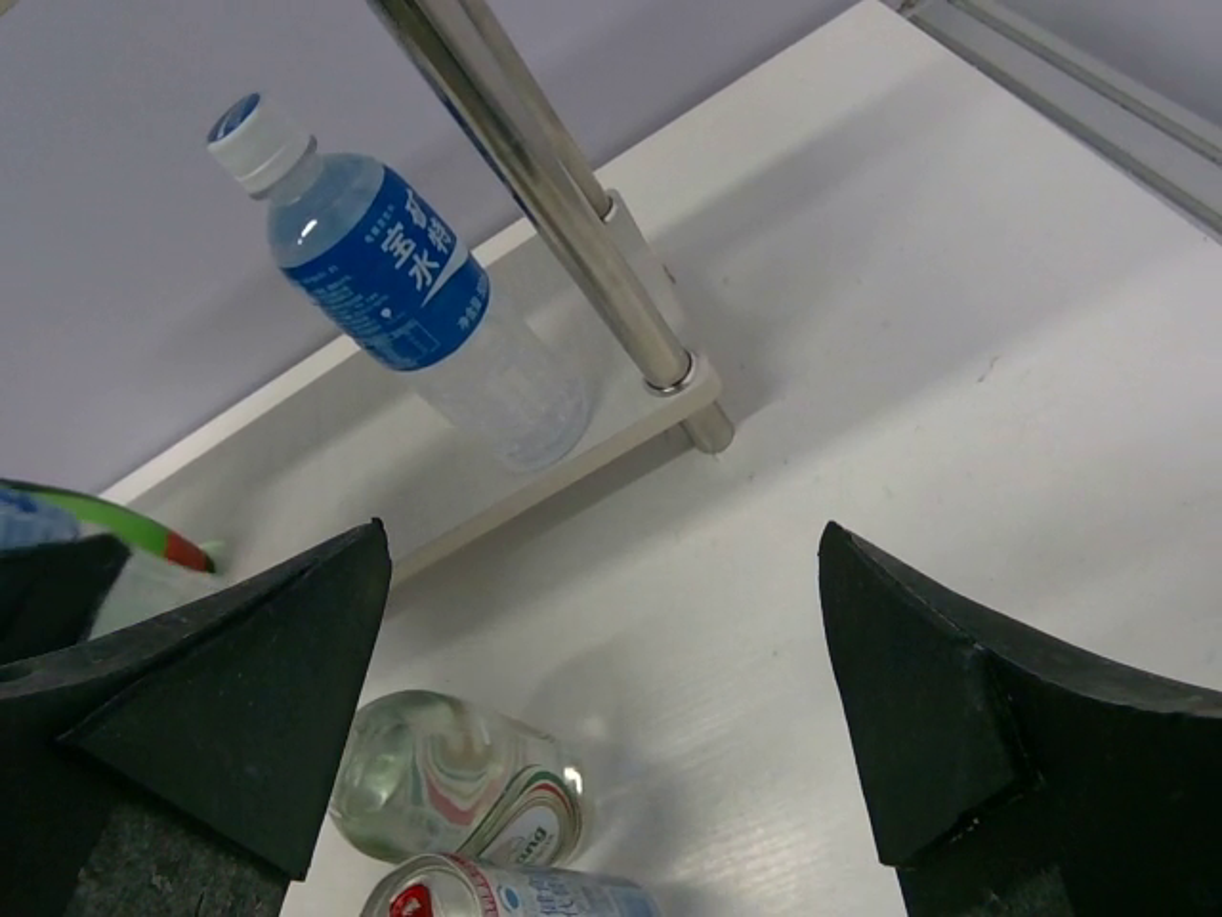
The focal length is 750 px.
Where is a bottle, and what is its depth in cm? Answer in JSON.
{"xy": [358, 239], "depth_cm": 28.0}
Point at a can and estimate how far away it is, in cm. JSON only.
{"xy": [430, 887], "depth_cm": 23.3}
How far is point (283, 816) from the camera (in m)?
0.107
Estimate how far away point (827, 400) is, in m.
0.418
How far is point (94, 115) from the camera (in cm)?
52.0
